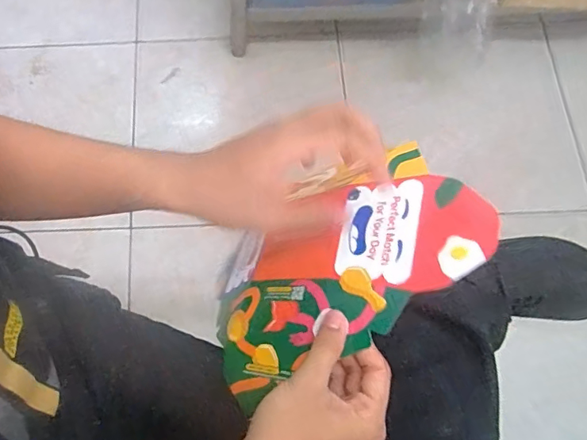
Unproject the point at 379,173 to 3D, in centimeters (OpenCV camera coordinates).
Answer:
(6.7, -3.7, 42.6)

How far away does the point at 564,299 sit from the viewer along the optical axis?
63.3cm

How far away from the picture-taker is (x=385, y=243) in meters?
0.394

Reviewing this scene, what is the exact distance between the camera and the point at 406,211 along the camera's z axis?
402 millimetres

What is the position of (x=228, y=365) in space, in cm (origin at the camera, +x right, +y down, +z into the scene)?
(-5.7, 12.6, 41.6)

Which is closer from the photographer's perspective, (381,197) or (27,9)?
(381,197)

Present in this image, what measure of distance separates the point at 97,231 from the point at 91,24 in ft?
2.235

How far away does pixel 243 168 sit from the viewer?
351mm

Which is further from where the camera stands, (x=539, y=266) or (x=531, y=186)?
(x=531, y=186)

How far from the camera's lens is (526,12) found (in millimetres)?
1587

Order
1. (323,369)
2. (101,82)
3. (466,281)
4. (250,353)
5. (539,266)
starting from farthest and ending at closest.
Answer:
(101,82)
(539,266)
(466,281)
(250,353)
(323,369)

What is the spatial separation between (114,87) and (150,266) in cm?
54.6

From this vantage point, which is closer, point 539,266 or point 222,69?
point 539,266

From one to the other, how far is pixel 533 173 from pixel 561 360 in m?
0.494

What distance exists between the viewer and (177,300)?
1.177 metres

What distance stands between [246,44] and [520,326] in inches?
42.86

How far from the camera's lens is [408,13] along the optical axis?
1469mm

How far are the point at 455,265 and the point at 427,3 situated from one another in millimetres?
1290

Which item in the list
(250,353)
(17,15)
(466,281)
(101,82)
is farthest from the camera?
(17,15)

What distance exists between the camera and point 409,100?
1463mm

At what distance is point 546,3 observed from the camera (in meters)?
1.537

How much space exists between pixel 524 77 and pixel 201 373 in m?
1.351

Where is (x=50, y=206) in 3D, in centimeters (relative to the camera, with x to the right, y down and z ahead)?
(-19.3, -1.1, 36.6)
